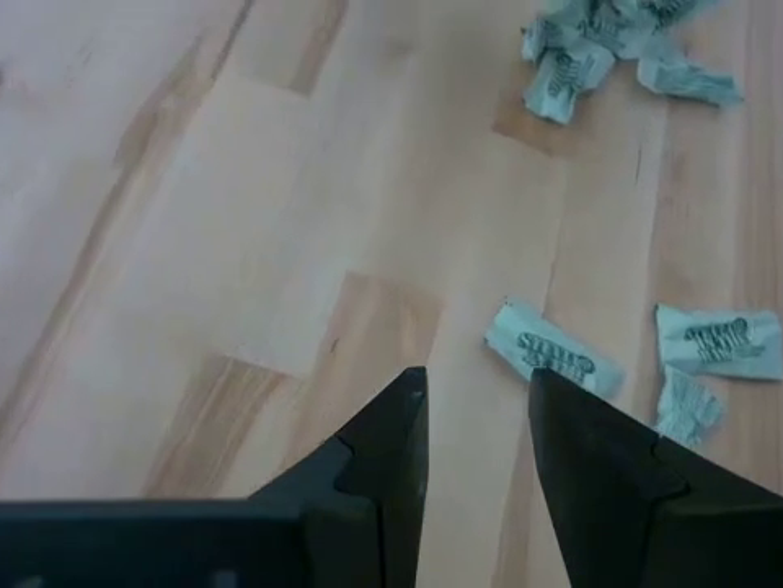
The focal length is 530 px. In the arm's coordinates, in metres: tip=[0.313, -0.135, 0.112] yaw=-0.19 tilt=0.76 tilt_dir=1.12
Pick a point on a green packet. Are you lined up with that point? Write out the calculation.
Green packet: pixel (524, 337)
Where the gripper would land, going straight down: (398, 447)
Error right in the picture ≈ 0.052 m
Error up in the picture ≈ 0.045 m
Picture right, in the arm's axes = (cos(yaw), sin(yaw)) = (cos(-0.19), sin(-0.19)) = (0.982, -0.189)
Picture up, in the arm's axes = (-sin(yaw), cos(yaw)) = (0.189, 0.982)
Move = error right × picture right + error up × picture up = 0.052 × (0.982, -0.189) + 0.045 × (0.189, 0.982) = (0.060, 0.034) m
Target = tip + move = (0.313, -0.135) + (0.060, 0.034) = (0.373, -0.101) m
Length of the move = √(0.060² + 0.034²) = 0.069 m
Lined up (within 0.02 m)? 0.069 ≥ 0.02, so no
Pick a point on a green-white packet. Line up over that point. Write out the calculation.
Green-white packet: pixel (692, 410)
Where the gripper would land, going straight down: (398, 447)
Error right in the picture ≈ 0.122 m
Error up in the picture ≈ 0.015 m
Picture right, in the arm's axes = (cos(yaw), sin(yaw)) = (cos(-0.19), sin(-0.19)) = (0.982, -0.189)
Picture up, in the arm's axes = (-sin(yaw), cos(yaw)) = (0.189, 0.982)
Move = error right × picture right + error up × picture up = 0.122 × (0.982, -0.189) + 0.015 × (0.189, 0.982) = (0.123, -0.008) m
Target = tip + move = (0.313, -0.135) + (0.123, -0.008) = (0.436, -0.143) m
Length of the move = √(0.123² + (-0.008)²) = 0.123 m
Lined up before moving (within 0.02 m)? 0.123 ≥ 0.02, so no
